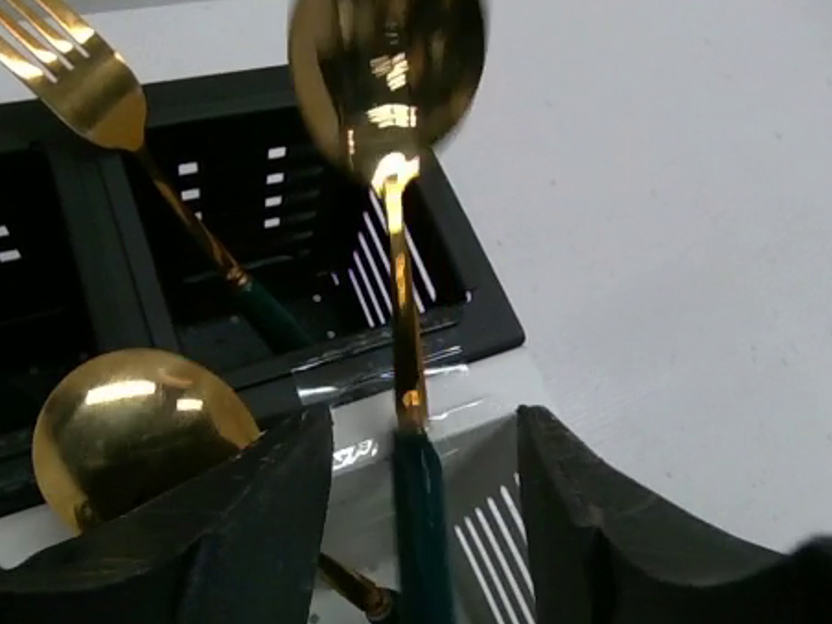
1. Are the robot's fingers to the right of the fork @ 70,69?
yes
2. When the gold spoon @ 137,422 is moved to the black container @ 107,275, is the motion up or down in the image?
up
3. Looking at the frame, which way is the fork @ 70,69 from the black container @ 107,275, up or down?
up
